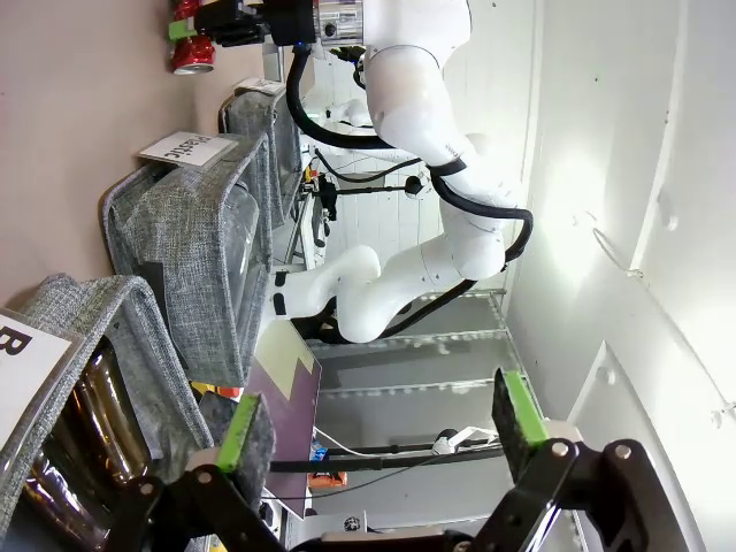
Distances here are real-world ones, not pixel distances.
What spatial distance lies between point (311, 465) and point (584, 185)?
2476 mm

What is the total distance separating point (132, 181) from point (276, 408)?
84.4 centimetres

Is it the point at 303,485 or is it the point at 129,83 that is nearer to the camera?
the point at 129,83

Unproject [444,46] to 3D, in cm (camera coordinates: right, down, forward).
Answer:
(8.6, -26.6, 41.4)

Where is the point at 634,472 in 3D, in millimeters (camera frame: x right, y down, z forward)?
(64, 45, 78)

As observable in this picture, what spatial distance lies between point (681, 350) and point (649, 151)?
3.283ft

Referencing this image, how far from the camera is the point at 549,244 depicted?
3.005 meters

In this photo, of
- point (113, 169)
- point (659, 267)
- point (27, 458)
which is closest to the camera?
point (27, 458)

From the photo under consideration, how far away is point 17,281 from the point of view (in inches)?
8.06

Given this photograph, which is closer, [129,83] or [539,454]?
[539,454]

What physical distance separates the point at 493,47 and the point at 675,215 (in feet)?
6.253

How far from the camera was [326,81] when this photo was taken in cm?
277.0

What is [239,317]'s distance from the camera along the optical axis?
1.725 feet

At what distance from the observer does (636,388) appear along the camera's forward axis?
1930 mm

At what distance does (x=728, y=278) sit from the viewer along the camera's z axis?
1261mm

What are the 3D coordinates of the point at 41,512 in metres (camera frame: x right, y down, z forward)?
(-0.171, 0.120, 0.144)

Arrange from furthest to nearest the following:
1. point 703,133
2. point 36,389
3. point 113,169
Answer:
1. point 703,133
2. point 113,169
3. point 36,389

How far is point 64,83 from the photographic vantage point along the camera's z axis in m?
0.236

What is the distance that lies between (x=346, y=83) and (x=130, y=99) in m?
2.748

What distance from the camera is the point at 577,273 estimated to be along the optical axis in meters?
2.595

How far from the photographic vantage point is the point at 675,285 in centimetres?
162.8

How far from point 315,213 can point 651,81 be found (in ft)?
6.569

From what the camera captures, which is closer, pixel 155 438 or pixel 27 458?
pixel 27 458
